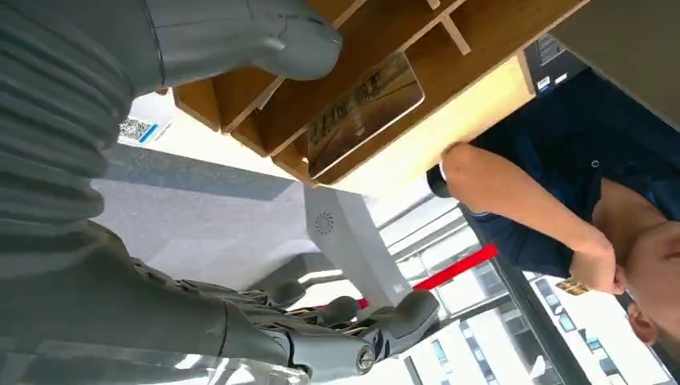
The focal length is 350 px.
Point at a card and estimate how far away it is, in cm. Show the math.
Location: (366, 113)
Opposite edges: (307, 151), (414, 72)
Apparent size = sqrt((414 - 307)**2 + (151 - 72)**2) = 133 px
Physical size ~ 5.6 cm
Depth = focal length * physical size / apparent size = 350 * 5.6 / 133 = 14.7 cm
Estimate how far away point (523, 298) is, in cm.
261.4
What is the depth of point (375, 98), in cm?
14.4
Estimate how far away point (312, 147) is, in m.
0.157
